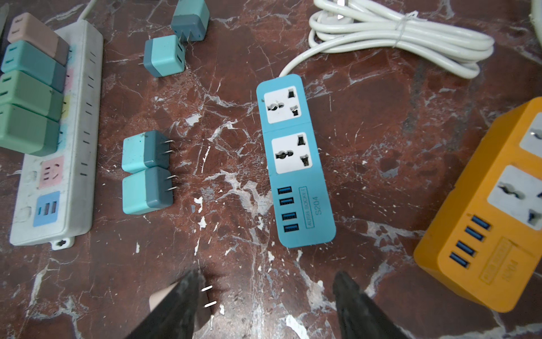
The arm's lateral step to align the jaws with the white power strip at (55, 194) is 0.247 m left.
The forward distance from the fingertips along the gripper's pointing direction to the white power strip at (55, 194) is 0.124 m.
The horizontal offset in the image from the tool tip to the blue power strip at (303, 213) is 0.033 m right.
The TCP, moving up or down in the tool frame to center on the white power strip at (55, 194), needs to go 0.035 m down.
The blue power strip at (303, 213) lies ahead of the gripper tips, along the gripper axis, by 0.072 m.
